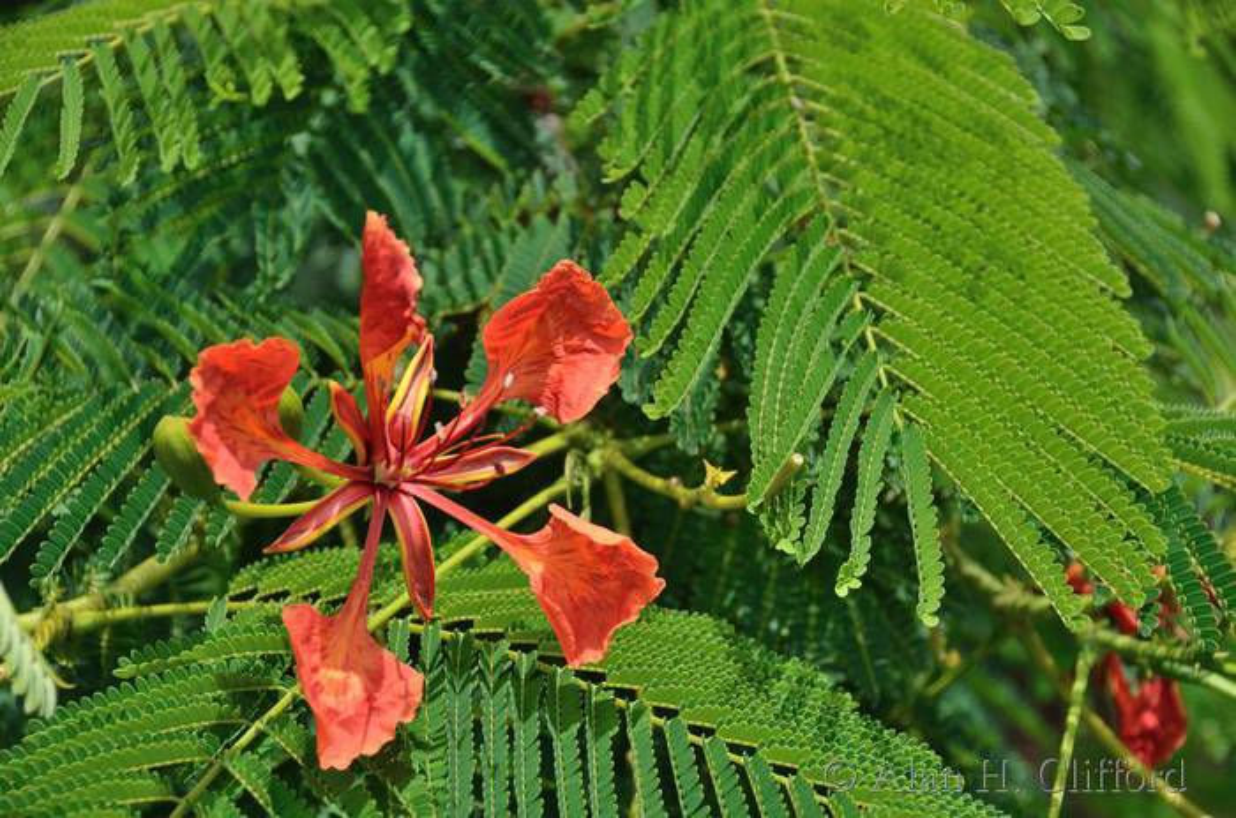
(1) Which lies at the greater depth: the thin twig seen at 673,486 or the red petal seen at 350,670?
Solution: thin twig
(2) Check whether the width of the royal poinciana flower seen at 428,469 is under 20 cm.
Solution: yes
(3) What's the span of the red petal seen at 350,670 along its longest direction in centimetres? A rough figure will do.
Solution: 5
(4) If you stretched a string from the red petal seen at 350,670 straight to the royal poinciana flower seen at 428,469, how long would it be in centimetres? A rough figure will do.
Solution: 5
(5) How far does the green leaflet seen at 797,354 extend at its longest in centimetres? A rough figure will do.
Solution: 6
